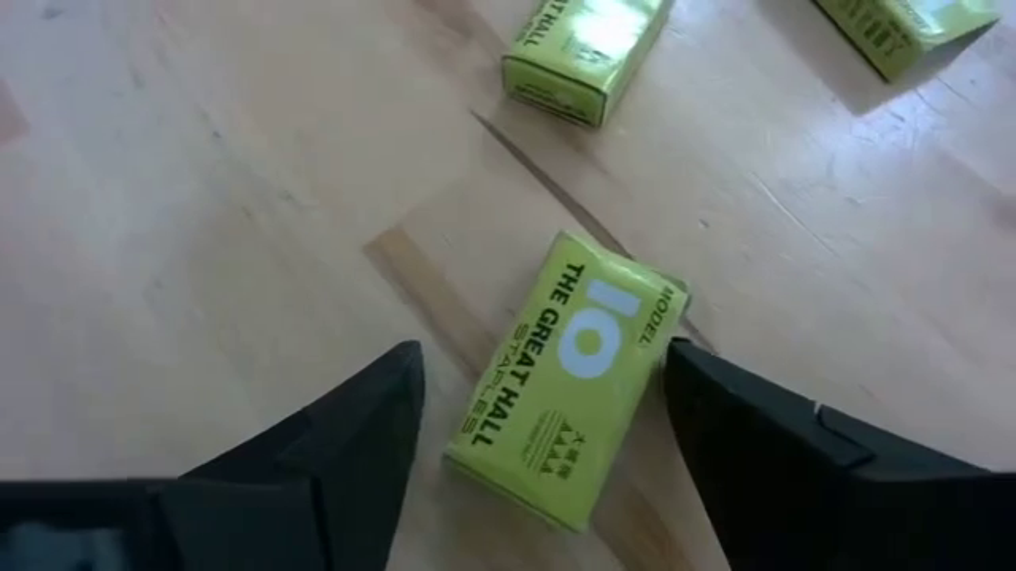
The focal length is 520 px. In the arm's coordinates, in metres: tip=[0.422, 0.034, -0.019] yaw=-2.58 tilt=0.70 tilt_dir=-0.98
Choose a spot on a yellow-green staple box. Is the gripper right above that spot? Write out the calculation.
Yellow-green staple box: at (570, 379)
Going straight down, the gripper lands at: (557, 370)
Offset right in the image ~ 0.001 m
Offset up in the image ~ -0.006 m
Image right, in the arm's axes = (cos(yaw), sin(yaw)) = (cos(-2.58), sin(-2.58)) = (-0.846, -0.533)
Image up, in the arm's axes = (-sin(yaw), cos(yaw)) = (0.533, -0.846)
Move = offset right * image right + offset up * image up = 0.001 * (-0.846, -0.533) + (-0.006) * (0.533, -0.846) = (-0.004, 0.005) m
New position = tip + move = (0.422, 0.034) + (-0.004, 0.005) = (0.418, 0.039) m
Length of the move = sqrt((-0.004)**2 + 0.005**2) = 0.006 m
Lined up (within 0.02 m)? 0.006 < 0.02, so yes
